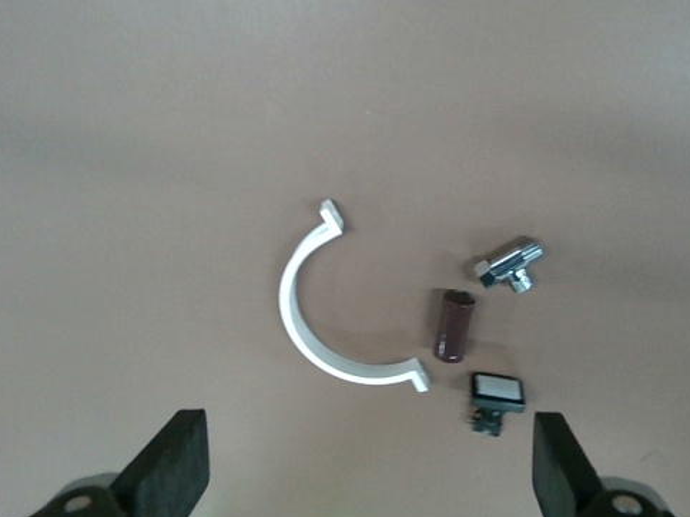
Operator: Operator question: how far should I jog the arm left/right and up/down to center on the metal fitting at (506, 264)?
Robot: Right 4 inches; up 0 inches.
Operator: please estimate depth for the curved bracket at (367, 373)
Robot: Around 21 inches.
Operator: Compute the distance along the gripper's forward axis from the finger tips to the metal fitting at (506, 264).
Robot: Around 12 inches.
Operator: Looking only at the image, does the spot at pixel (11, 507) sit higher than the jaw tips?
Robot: No.
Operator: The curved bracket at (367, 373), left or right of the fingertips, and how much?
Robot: Left 1 inch.
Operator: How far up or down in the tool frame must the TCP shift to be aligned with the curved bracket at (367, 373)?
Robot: Shift 4 inches down.
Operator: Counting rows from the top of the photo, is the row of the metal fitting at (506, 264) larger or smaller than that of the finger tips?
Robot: The row number is smaller for the metal fitting at (506, 264).
